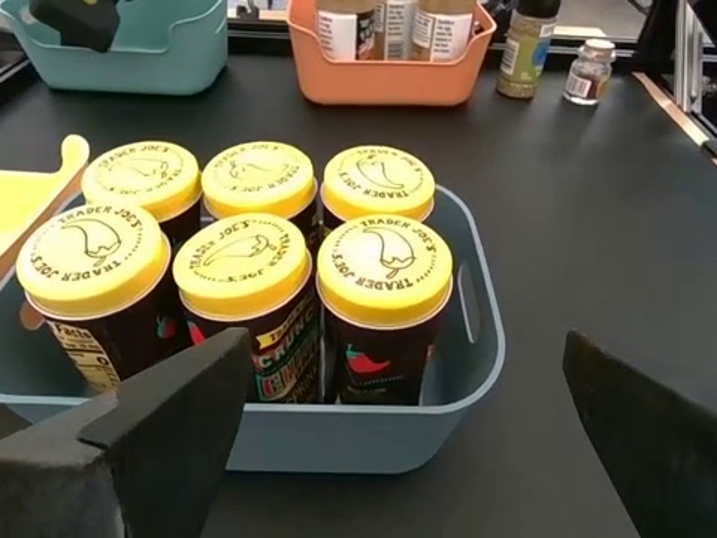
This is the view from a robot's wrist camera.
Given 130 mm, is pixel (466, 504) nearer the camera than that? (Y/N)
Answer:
N
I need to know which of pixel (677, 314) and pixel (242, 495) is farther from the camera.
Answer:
pixel (677, 314)
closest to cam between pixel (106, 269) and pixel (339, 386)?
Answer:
pixel (106, 269)
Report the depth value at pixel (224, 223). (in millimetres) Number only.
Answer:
193
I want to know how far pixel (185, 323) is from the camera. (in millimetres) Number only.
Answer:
196
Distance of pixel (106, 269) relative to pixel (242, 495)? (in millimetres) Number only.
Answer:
120
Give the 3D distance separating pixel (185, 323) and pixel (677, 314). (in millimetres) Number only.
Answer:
298
